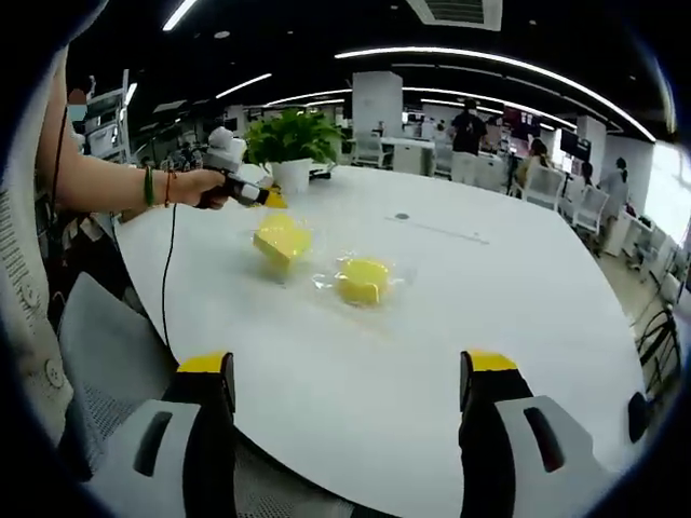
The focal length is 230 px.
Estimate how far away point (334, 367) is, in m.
0.25
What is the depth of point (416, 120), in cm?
492.5
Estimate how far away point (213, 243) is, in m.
0.52
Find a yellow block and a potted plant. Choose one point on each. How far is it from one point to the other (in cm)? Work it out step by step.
Yellow block: pixel (363, 280), depth ≈ 33.5 cm
Potted plant: pixel (292, 140), depth ≈ 65.4 cm
Gap in the image plane ≈ 45.2 cm
Depth gap = 65.4 - 33.5 = 31.9 cm
Distance = sqrt(gap in the image plane^2 + depth gap^2) = sqrt(45.2^2 + 31.9^2) = 55.3 cm
